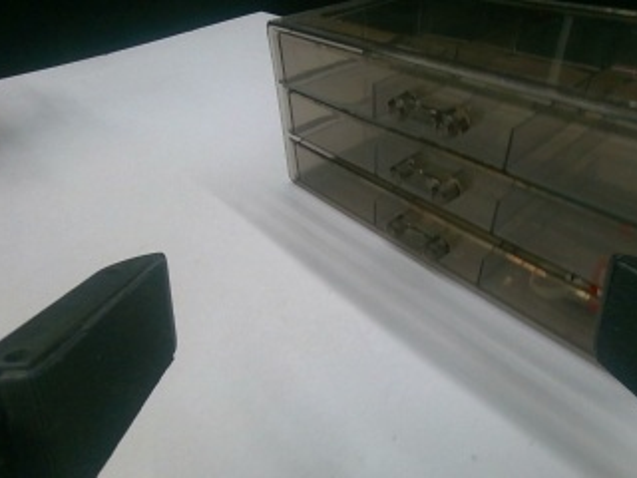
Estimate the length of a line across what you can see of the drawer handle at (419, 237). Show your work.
Real size ≈ 3.5 cm
Endpoints: (392, 221), (446, 254)
Apparent size = √((446 − 392)² + (254 − 221)²) = 63 px
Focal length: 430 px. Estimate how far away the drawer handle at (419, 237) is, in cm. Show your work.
Depth = focal length × real size / apparent size = 430 × 3.5 / 63 = 23.9 cm
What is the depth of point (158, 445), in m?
0.168
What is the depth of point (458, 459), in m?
0.157
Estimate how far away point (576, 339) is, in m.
0.184
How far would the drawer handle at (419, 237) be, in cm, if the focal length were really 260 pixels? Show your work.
Depth = focal length × real size / apparent size = 260 × 3.5 / 63 = 14.4 cm
